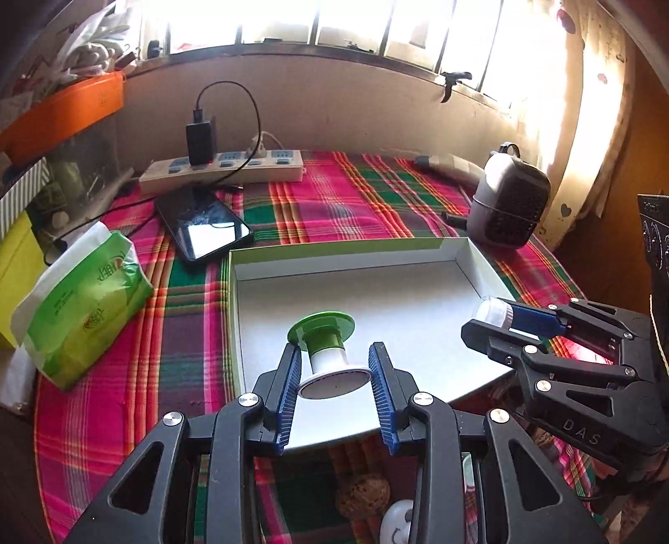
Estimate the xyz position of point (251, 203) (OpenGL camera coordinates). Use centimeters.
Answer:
(-10.3, 10.0, -29.6)

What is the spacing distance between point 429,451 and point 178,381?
164mm

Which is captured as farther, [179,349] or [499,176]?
[499,176]

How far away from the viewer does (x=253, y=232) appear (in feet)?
0.811

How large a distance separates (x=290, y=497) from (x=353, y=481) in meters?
0.041

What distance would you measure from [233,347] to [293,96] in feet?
1.524

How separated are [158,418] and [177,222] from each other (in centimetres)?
20.3

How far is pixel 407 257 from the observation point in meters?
0.250

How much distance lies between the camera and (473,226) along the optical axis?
0.304 meters

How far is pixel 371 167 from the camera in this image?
43.6 cm

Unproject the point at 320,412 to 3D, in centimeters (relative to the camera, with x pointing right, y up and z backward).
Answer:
(-0.9, -8.2, -15.1)

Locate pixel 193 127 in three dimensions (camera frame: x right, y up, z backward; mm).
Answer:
(-194, 216, -267)

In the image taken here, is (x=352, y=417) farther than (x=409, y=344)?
No

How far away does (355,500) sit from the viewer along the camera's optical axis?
0.099 m

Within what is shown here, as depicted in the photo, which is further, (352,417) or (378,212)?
(378,212)

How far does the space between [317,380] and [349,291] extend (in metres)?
0.128

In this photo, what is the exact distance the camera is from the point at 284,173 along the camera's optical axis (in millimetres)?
336

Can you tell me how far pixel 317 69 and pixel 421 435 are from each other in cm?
53.7

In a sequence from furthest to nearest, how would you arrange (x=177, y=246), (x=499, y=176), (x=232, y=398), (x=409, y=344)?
(x=499, y=176) > (x=177, y=246) > (x=409, y=344) > (x=232, y=398)

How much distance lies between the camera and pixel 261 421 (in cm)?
7.3

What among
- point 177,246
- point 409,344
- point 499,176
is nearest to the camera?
point 409,344

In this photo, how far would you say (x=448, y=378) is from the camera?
18.0 cm

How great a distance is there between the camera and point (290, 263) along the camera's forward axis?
0.700 ft
